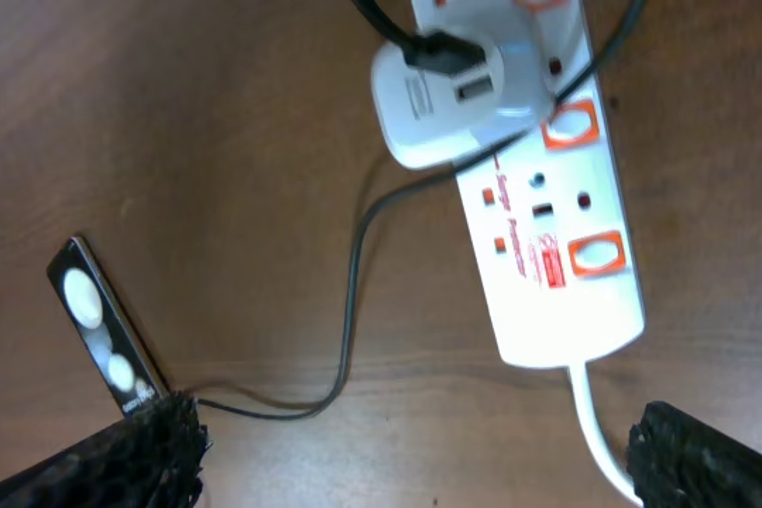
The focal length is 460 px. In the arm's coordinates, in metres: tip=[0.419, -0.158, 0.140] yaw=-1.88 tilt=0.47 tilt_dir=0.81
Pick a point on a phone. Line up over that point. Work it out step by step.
Phone: pixel (136, 383)
Where the gripper would land: (537, 275)
Offset right in the image: about -0.341 m
Offset up in the image: about -0.146 m
Image right, in the arm's axes = (cos(yaw), sin(yaw)) = (cos(-1.88), sin(-1.88)) = (-0.304, -0.953)
Image up, in the arm's axes = (-sin(yaw), cos(yaw)) = (0.953, -0.304)
Move = offset right * image right + offset up * image up = -0.341 * (-0.304, -0.953) + (-0.146) * (0.953, -0.304) = (-0.035, 0.369) m
New position = tip + move = (0.419, -0.158) + (-0.035, 0.369) = (0.384, 0.211) m
Length of the move = sqrt((-0.035)^2 + 0.369^2) = 0.371 m
Already lined up (within 0.02 m)? 0.371 >= 0.02, so no
